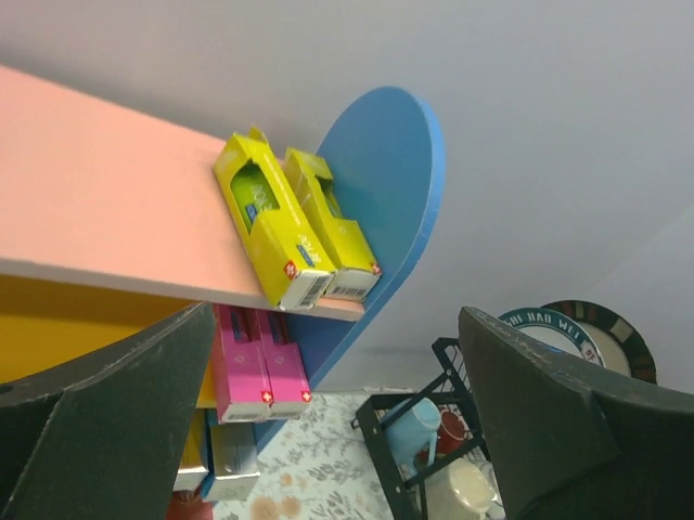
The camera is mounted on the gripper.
(1) My fingers vs the box at x=309, y=176: how far apart, left to right?
Solution: Left by 1.0 inches.
(2) Teleop check — nudging the hand 10 inches forward, would it still be short of the box at x=309, y=176? Answer yes or no.
Solution: No.
